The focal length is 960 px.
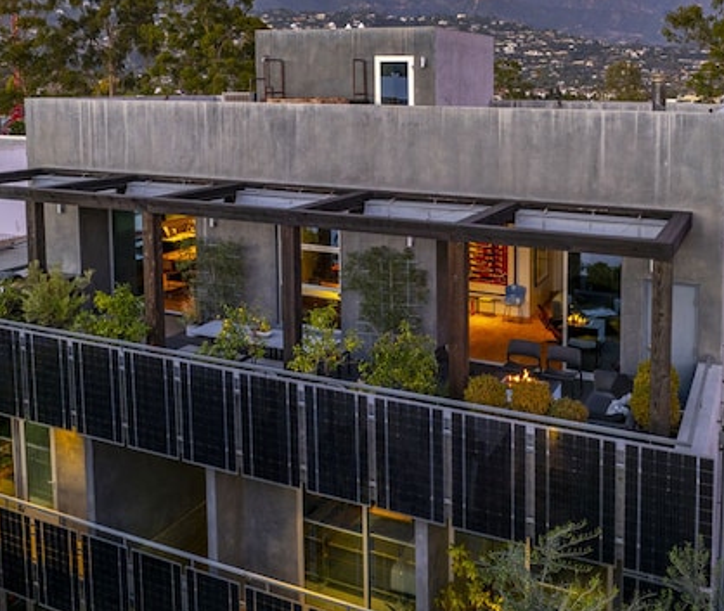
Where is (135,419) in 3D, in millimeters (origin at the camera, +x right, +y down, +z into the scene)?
(-2989, 1513, 12642)

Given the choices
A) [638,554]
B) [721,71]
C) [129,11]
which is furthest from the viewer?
[129,11]

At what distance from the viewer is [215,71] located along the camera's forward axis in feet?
165

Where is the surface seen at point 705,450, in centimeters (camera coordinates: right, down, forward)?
(336, 142, 943)

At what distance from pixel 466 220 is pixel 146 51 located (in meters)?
47.6

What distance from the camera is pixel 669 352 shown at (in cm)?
979

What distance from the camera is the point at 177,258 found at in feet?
53.7

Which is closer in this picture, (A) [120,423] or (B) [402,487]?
(B) [402,487]

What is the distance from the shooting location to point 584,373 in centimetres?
1255

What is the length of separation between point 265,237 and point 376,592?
218 inches

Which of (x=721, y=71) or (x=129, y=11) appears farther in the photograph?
(x=129, y=11)

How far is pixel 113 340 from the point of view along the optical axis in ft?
42.4

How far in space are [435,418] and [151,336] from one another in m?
4.72

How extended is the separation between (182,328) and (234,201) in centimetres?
236

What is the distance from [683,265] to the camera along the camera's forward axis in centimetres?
1166

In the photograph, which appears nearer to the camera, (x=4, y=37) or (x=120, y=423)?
(x=120, y=423)

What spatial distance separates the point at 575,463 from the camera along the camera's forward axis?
9752 millimetres

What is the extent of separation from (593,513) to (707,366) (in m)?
3.03

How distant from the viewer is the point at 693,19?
47.2 metres

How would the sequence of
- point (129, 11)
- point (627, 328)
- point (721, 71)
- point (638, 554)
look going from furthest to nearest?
point (129, 11), point (721, 71), point (627, 328), point (638, 554)

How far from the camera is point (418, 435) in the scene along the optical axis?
1058cm

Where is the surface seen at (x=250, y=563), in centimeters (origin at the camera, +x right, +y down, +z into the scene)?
(-153, 353, 1304)

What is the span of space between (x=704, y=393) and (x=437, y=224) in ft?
11.7
